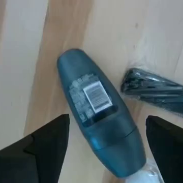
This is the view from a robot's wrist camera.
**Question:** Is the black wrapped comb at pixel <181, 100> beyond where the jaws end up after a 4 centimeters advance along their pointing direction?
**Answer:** yes

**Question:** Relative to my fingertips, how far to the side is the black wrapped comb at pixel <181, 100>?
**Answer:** 0.078 meters right

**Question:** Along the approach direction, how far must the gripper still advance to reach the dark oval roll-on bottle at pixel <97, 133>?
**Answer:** around 0.013 meters

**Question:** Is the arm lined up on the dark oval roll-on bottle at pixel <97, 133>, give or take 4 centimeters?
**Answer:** yes

